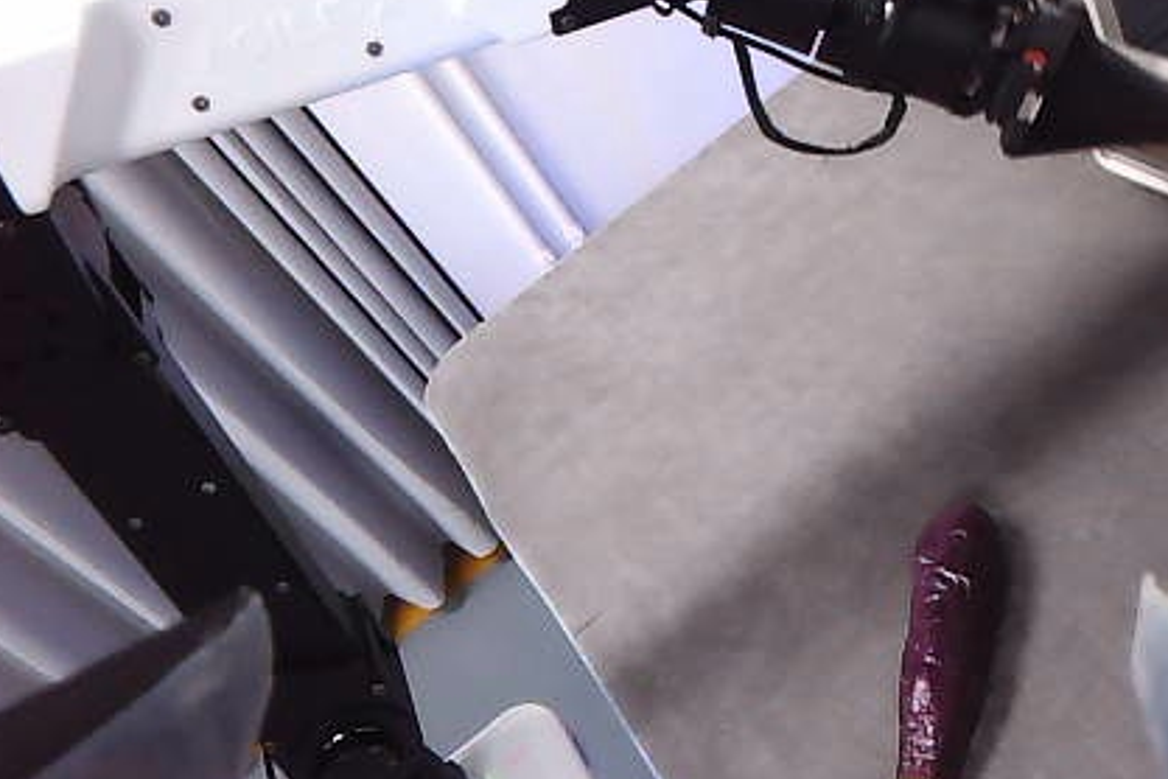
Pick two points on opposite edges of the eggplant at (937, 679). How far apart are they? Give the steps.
Actual size ≈ 4.2 cm
Opposite edges: (899, 675), (991, 685)
Size in pixels = sqrt((991 - 899)^2 + (685 - 675)^2) = 93 px
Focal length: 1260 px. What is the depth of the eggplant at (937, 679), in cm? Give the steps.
Depth = focal length * actual size / size in pixels = 1260 * 4.2 / 93 = 56.9 cm
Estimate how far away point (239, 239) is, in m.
1.49
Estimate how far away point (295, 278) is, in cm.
153.7
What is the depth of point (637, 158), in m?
1.65
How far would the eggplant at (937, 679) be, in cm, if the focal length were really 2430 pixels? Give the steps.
Depth = focal length * actual size / size in pixels = 2430 * 4.2 / 93 = 109.7 cm
